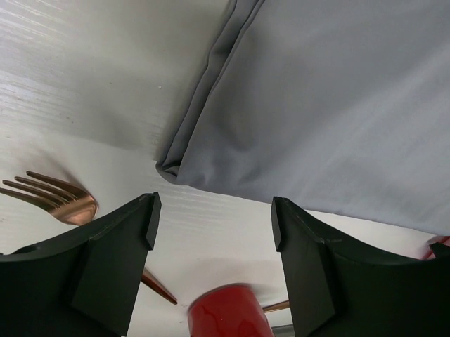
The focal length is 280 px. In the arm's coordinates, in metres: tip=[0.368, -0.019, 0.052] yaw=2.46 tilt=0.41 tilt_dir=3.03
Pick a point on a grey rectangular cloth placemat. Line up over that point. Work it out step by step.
Grey rectangular cloth placemat: pixel (318, 109)
Spot straight below the gripper: (198, 169)
Offset right in the picture ~ 0.084 m
Offset up in the picture ~ 0.026 m
Picture right, in the arm's axes = (cos(yaw), sin(yaw)) = (cos(2.46), sin(2.46)) = (-0.777, 0.630)
Picture up, in the arm's axes = (-sin(yaw), cos(yaw)) = (-0.630, -0.777)
Move = offset right * picture right + offset up * picture up = 0.084 * (-0.777, 0.630) + 0.026 * (-0.630, -0.777) = (-0.082, 0.033) m
Goal = tip + move = (0.368, -0.019) + (-0.082, 0.033) = (0.286, 0.014) m
Distance to move = sqrt((-0.082)**2 + 0.033**2) = 0.088 m
Already lined up (within 0.02 m)? 0.088 >= 0.02, so no
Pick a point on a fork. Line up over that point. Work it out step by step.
Fork: pixel (67, 201)
Spot straight below the gripper: (198, 169)
Offset right in the picture ~ -0.078 m
Offset up in the picture ~ -0.010 m
Picture right, in the arm's axes = (cos(yaw), sin(yaw)) = (cos(2.46), sin(2.46)) = (-0.777, 0.630)
Picture up, in the arm's axes = (-sin(yaw), cos(yaw)) = (-0.630, -0.777)
Move = offset right * picture right + offset up * picture up = -0.078 * (-0.777, 0.630) + (-0.010) * (-0.630, -0.777) = (0.067, -0.041) m
Goal = tip + move = (0.368, -0.019) + (0.067, -0.041) = (0.435, -0.060) m
Distance to move = sqrt(0.067**2 + (-0.041)**2) = 0.079 m
Already lined up (within 0.02 m)? 0.079 >= 0.02, so no
